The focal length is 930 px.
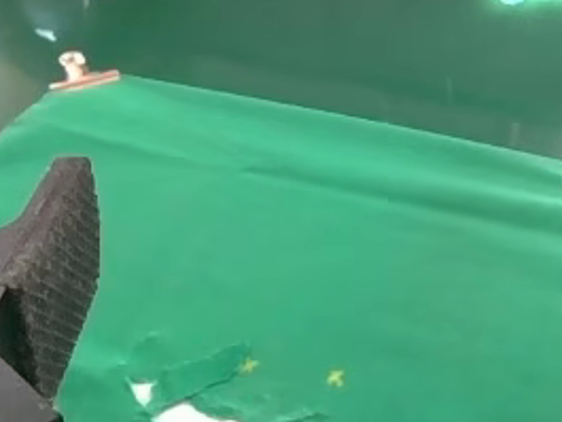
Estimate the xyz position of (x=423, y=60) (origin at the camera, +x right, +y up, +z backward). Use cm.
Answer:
(40.8, 43.2, -259.6)

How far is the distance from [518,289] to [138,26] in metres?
2.237

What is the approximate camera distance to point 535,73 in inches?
99.34

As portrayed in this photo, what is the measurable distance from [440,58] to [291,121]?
1796 millimetres

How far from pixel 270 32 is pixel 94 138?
1.916 metres

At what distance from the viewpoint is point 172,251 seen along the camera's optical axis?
2.500ft

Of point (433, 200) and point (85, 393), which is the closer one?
point (85, 393)

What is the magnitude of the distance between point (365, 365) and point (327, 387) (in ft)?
0.112

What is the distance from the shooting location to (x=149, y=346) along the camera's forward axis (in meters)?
0.683

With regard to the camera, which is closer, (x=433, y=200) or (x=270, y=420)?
(x=270, y=420)

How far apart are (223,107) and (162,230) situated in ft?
0.633

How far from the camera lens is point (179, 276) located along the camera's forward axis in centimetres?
73.8

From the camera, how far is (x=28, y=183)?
838 millimetres

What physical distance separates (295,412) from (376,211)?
227mm

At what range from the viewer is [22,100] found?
8.105ft

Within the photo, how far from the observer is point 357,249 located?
76.2 centimetres

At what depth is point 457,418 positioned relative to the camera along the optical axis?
62.6cm

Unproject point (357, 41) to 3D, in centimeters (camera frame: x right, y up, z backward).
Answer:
(22.8, 50.3, -269.0)

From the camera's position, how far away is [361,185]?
82.8cm

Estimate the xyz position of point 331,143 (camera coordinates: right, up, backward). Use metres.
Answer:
(0.050, 0.066, -0.878)
